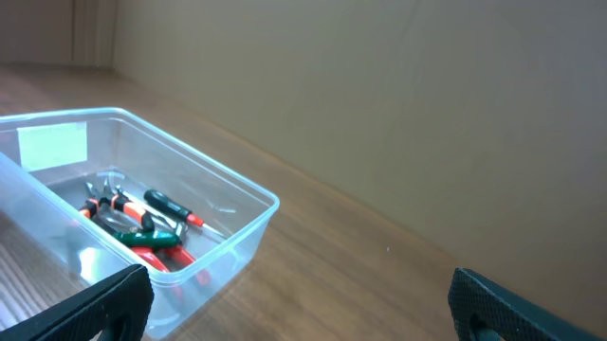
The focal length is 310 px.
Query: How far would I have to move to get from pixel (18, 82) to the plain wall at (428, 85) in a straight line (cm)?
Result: 85.6 cm.
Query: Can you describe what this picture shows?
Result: A clear plastic bin holding several hand tools sits on a brown surface in front of a plain wall, with dark gripper fingers at the bottom edge.
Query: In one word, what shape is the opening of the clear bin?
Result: Rectangular
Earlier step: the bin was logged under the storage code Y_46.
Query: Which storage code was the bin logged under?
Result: The bin was logged under storage code Y_46.
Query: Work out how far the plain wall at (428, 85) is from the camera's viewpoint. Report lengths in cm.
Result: 54.7 cm.
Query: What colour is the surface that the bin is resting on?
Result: Brown
